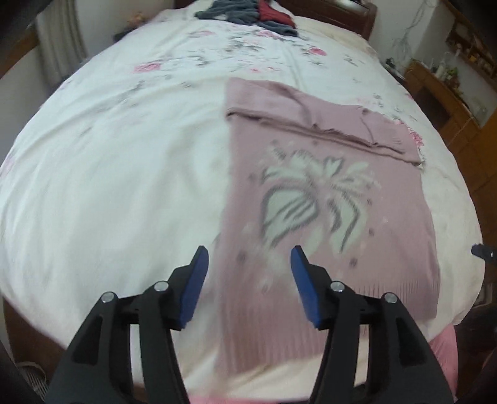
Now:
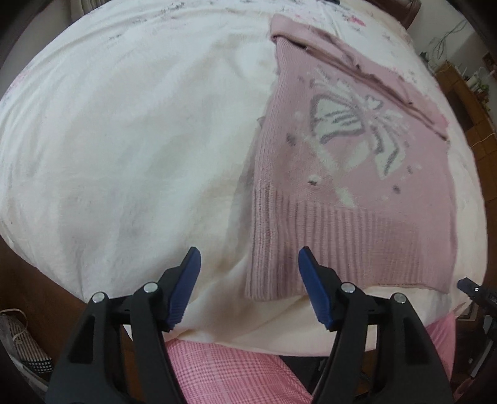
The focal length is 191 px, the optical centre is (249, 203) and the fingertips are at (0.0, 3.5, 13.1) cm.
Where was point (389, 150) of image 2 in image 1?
[348, 221]
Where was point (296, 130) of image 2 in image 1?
[246, 245]
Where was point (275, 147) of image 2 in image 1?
[227, 271]
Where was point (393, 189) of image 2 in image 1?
[350, 263]
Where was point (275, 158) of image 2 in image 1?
[228, 280]
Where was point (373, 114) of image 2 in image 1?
[331, 184]
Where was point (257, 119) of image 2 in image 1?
[212, 242]
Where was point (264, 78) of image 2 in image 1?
[217, 185]
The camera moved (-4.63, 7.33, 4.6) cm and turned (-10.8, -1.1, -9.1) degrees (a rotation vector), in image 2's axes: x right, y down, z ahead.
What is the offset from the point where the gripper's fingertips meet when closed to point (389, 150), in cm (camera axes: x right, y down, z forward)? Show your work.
Same point in image 1: (348, 221)
Lens distortion: too large to triangulate
Estimated depth ≈ 19.9 cm
Right of the camera ≈ 19.0 cm
Down from the camera ≈ -7.2 cm
From the fingertips = (right, down, depth) - fingertips = (19.0, -7.2, 19.9) - (0.0, 3.5, 13.1) = (19.0, -10.7, 6.8) cm
If I closed now, would that point be between the fingertips? no
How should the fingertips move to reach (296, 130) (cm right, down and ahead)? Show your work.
Same point in image 1: (246, 245)
Lens distortion: too large to triangulate
Estimated depth ≈ 16.5 cm
Right of the camera ≈ 4.4 cm
Down from the camera ≈ -6.9 cm
From the fingertips = (right, down, depth) - fingertips = (4.4, -6.9, 16.5) - (0.0, 3.5, 13.1) = (4.4, -10.4, 3.4) cm
If I closed now, would that point be between the fingertips? no
